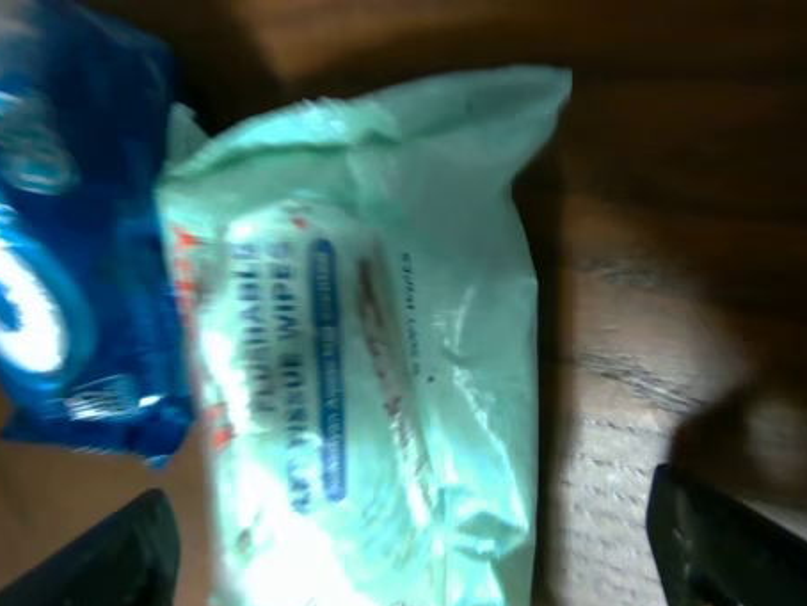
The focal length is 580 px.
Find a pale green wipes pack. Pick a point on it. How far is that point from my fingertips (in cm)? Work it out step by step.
Where the fingertips would meet: pixel (395, 529), depth ≈ 9.5 cm
Pale green wipes pack: pixel (356, 278), depth ≈ 9.1 cm
Forward = object depth − fingertip depth = 9.1 − 9.5 = -0.4 cm
Right of the fingertips ≈ -0.6 cm
Down from the fingertips ≈ -4.1 cm
Straight-line distance = √(forward² + right² + down²) = √((-0.4)² + (-0.6)² + (-4.1)²) = 4.2 cm
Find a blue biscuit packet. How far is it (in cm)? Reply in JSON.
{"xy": [52, 98], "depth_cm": 10.0}
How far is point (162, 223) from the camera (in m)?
0.10
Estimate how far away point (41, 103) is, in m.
0.10
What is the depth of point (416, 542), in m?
0.10
